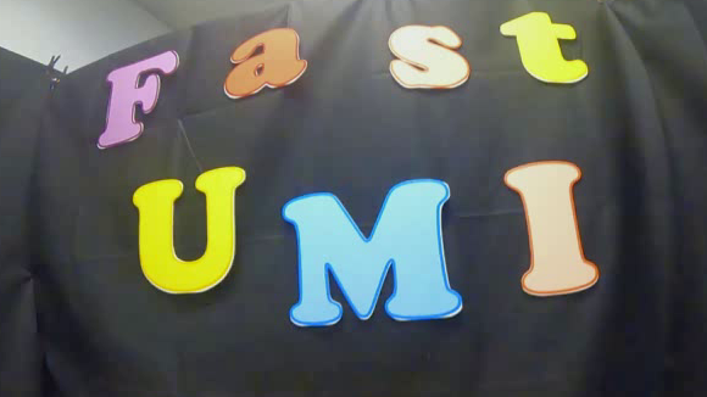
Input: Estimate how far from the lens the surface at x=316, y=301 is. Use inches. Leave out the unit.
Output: 29.3
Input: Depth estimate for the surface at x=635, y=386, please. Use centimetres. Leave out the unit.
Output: 62.5
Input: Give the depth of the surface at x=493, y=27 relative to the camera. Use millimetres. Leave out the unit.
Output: 853
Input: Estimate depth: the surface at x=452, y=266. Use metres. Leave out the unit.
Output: 0.737
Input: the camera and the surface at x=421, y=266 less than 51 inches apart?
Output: yes
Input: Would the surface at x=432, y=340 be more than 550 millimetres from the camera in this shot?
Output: yes
